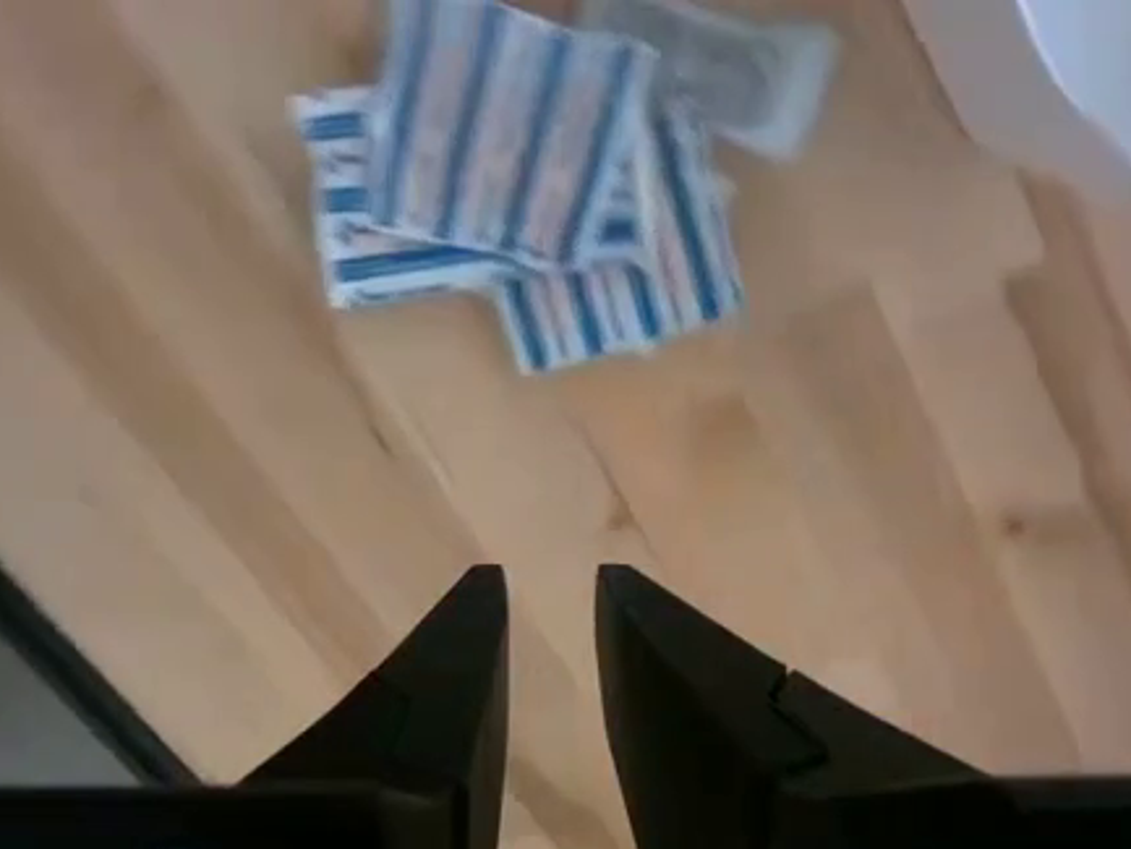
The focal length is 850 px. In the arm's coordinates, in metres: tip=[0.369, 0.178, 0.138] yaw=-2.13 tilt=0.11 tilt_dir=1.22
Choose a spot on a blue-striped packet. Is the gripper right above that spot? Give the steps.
Blue-striped packet: pixel (508, 105)
Going straight down, the gripper lands at: (581, 353)
Error right in the image ≈ -0.020 m
Error up in the image ≈ 0.062 m
Image right, in the arm's axes = (cos(yaw), sin(yaw)) = (cos(-2.13), sin(-2.13)) = (-0.531, -0.848)
Image up, in the arm's axes = (-sin(yaw), cos(yaw)) = (0.848, -0.531)
Move = error right × image right + error up × image up = -0.020 × (-0.531, -0.848) + 0.062 × (0.848, -0.531) = (0.063, -0.016) m
Target = tip + move = (0.369, 0.178) + (0.063, -0.016) = (0.432, 0.162) m
Distance to move = √(0.063² + (-0.016)²) = 0.065 m
Lined up (within 0.02 m)? 0.065 ≥ 0.02, so no
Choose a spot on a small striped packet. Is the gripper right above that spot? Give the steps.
Small striped packet: pixel (380, 270)
Going straight down, the gripper lands at: (581, 353)
Error right in the image ≈ -0.054 m
Error up in the image ≈ 0.022 m
Image right, in the arm's axes = (cos(yaw), sin(yaw)) = (cos(-2.13), sin(-2.13)) = (-0.531, -0.848)
Image up, in the arm's axes = (-sin(yaw), cos(yaw)) = (0.848, -0.531)
Move = error right × image right + error up × image up = -0.054 × (-0.531, -0.848) + 0.022 × (0.848, -0.531) = (0.047, 0.034) m
Target = tip + move = (0.369, 0.178) + (0.047, 0.034) = (0.416, 0.212) m
Distance to move = √(0.047² + 0.034²) = 0.058 m
Lined up (within 0.02 m)? 0.058 ≥ 0.02, so no
